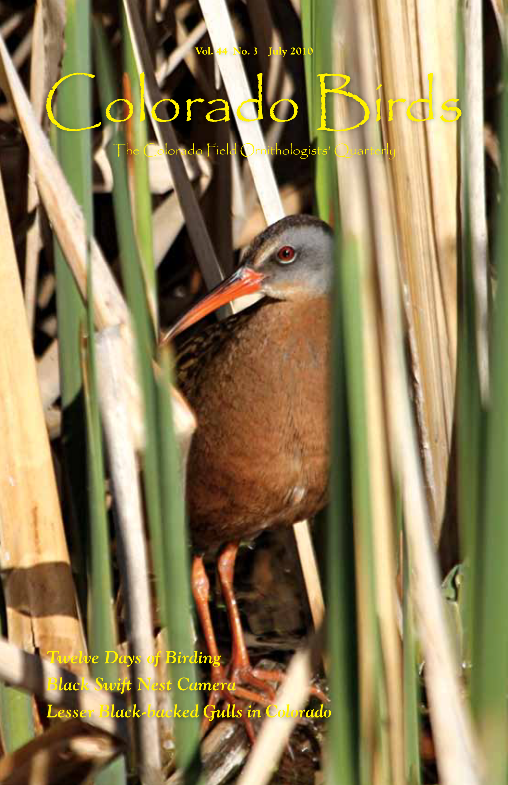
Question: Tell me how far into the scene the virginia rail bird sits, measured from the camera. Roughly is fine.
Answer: around 0.56 meters

